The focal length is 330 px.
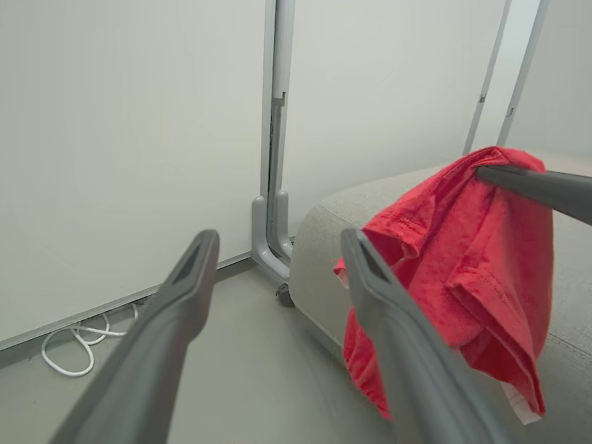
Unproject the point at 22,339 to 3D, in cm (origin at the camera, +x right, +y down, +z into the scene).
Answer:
(-52.6, 22.7, 59.7)

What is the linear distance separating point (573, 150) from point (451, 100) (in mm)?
466

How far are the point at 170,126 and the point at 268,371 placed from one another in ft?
1.739

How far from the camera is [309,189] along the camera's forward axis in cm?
95.9

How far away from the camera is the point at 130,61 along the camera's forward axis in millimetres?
538

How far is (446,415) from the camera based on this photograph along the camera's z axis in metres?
0.050

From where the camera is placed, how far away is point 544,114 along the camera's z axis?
1215mm

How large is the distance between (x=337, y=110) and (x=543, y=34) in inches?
36.19

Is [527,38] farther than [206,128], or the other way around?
[527,38]

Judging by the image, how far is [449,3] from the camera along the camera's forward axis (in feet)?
3.265

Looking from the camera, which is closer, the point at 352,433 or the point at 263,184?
the point at 352,433

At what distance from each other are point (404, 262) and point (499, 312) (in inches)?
2.48

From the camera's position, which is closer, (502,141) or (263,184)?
(263,184)

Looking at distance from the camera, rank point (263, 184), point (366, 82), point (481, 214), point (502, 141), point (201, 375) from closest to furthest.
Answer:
point (481, 214) < point (201, 375) < point (263, 184) < point (366, 82) < point (502, 141)

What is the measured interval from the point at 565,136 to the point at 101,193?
4.902ft

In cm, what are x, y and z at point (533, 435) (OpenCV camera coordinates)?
(25.2, 22.6, 33.6)

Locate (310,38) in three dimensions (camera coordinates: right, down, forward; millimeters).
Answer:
(35, -432, 749)

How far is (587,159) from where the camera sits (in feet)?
3.371

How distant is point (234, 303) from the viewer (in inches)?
32.58

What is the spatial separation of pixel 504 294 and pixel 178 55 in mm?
627

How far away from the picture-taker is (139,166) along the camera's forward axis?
61.9cm

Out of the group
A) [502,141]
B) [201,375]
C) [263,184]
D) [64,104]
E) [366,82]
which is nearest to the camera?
[64,104]

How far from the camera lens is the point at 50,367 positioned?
623mm
